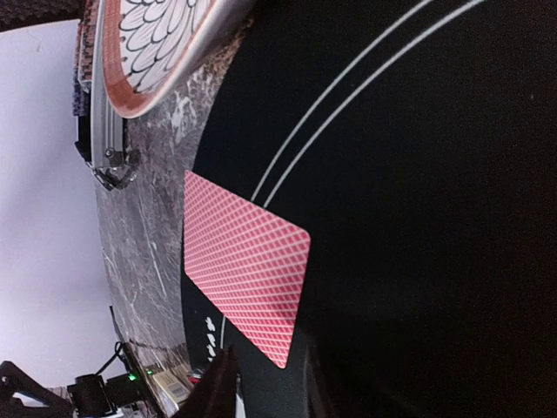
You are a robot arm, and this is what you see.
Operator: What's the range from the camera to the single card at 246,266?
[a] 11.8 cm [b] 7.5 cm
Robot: [a] 11.8 cm
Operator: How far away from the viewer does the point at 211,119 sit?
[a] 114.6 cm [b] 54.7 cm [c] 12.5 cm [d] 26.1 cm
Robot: [c] 12.5 cm
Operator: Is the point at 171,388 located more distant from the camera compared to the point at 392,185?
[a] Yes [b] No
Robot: [a] Yes
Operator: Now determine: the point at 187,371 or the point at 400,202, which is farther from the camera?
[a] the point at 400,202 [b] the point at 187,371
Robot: [b] the point at 187,371
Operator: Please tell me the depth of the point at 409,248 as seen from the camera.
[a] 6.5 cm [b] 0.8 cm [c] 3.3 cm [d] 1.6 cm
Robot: [a] 6.5 cm
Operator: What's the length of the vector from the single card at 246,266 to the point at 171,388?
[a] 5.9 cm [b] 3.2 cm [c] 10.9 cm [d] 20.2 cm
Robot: [d] 20.2 cm
